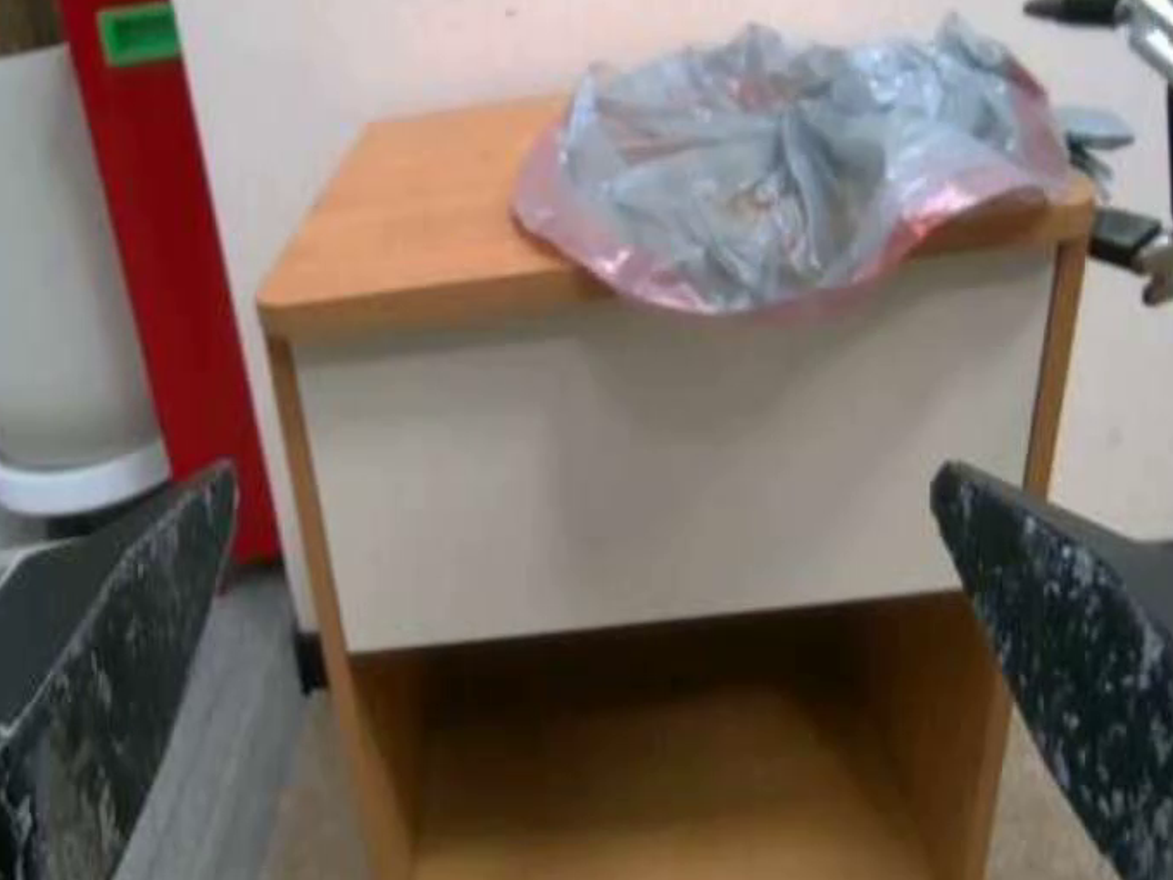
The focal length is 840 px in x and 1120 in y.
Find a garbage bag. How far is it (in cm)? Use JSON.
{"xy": [756, 171], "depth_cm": 39.8}
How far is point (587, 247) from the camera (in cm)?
37.5
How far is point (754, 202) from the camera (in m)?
0.38
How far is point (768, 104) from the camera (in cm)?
44.8
